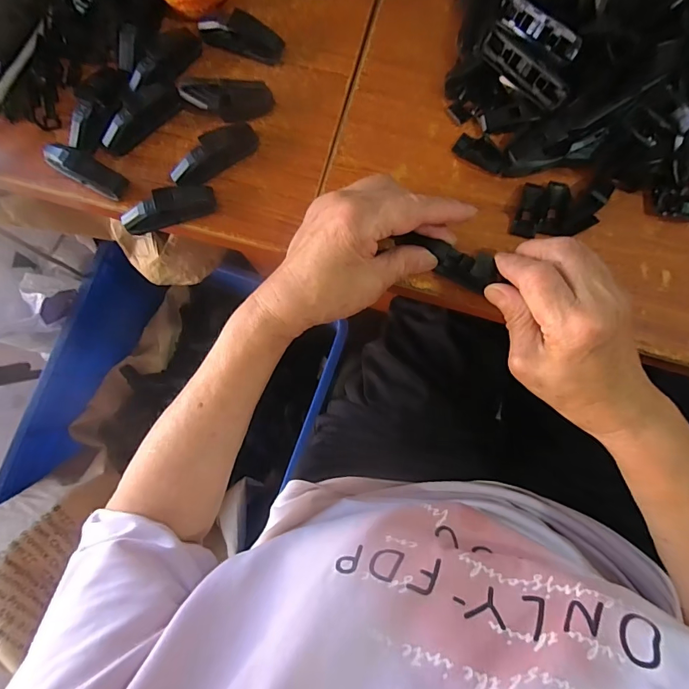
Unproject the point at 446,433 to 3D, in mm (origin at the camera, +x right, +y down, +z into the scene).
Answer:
(95, 83, 384)

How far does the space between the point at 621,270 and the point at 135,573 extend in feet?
1.30

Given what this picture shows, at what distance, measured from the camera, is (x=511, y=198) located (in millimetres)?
326

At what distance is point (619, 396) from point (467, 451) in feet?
0.52

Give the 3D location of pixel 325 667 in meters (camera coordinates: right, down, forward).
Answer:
(-0.009, 0.150, 0.192)

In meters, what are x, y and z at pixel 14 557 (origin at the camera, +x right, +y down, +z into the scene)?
(-0.438, 0.282, 0.547)

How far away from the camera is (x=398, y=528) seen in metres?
0.28

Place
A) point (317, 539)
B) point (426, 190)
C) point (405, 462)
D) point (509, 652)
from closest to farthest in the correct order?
point (509, 652) < point (317, 539) < point (426, 190) < point (405, 462)

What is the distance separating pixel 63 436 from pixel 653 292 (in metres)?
0.84

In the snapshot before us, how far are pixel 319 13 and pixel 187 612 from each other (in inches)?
17.75

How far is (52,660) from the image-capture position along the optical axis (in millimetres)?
196

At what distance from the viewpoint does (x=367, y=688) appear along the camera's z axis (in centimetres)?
19.1

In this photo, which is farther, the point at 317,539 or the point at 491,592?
the point at 317,539

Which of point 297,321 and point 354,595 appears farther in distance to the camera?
point 297,321

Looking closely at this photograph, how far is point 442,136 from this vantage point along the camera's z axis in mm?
333

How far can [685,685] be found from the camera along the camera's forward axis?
0.625 ft

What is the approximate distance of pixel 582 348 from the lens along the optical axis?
23.6 cm

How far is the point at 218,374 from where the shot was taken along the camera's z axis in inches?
11.42

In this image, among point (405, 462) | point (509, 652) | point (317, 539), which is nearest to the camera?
point (509, 652)

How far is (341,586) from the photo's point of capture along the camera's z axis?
0.23 meters

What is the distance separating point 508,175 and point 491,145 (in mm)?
26

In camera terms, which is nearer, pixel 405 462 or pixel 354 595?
pixel 354 595

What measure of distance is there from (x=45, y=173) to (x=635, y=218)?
485 mm
